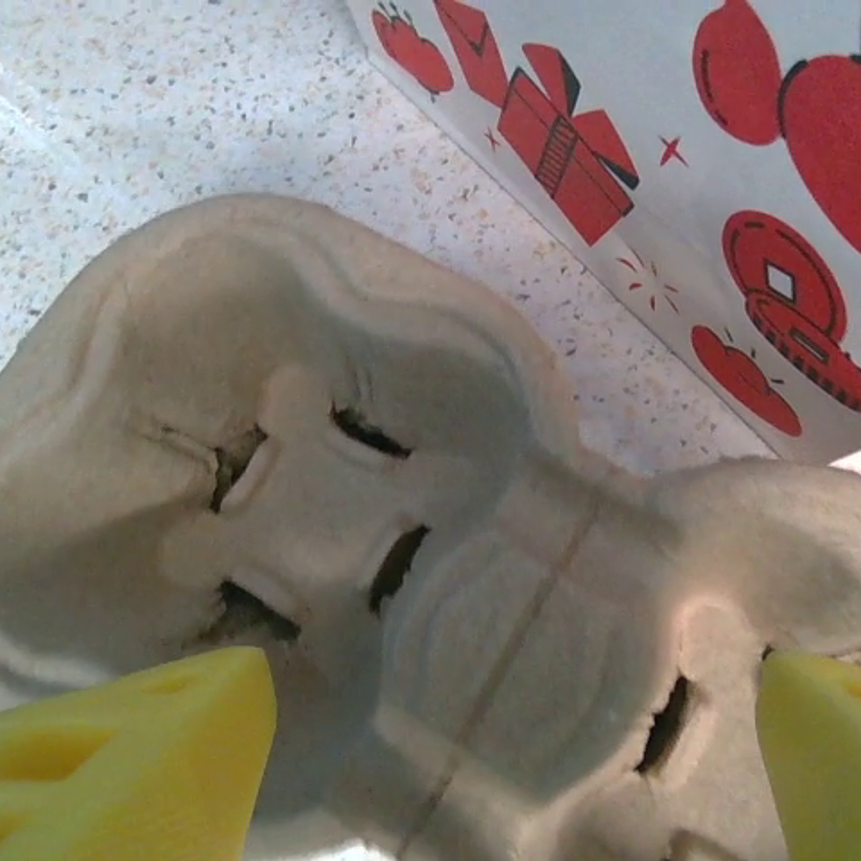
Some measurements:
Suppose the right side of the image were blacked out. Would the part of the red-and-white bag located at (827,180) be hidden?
yes
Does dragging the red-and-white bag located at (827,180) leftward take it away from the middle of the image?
no
